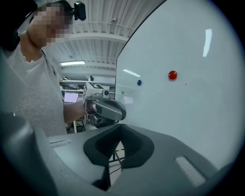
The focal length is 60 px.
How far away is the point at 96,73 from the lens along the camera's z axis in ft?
9.249

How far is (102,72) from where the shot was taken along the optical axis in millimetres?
2865

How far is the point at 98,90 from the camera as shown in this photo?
0.667 ft

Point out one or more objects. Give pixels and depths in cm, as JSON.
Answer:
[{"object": "blue magnet", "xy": [139, 82], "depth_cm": 30.1}, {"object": "red magnet", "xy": [172, 75], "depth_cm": 14.5}]

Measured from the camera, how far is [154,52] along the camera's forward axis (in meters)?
0.211

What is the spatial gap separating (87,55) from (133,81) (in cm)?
263.0

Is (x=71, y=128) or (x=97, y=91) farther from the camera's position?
(x=71, y=128)

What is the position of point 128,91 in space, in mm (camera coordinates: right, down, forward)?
(41, -38, 423)

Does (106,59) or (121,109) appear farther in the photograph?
(106,59)

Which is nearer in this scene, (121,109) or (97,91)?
(121,109)

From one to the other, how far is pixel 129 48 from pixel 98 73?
2881 mm

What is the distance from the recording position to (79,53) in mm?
1616

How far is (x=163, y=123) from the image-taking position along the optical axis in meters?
0.175

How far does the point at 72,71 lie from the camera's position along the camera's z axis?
2292 millimetres

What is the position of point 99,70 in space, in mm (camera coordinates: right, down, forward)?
(-1194, -1422, 2817)

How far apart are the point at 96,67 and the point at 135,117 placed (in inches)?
129.34

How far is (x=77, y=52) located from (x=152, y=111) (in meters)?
2.881

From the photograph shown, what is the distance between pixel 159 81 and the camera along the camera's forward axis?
202 millimetres
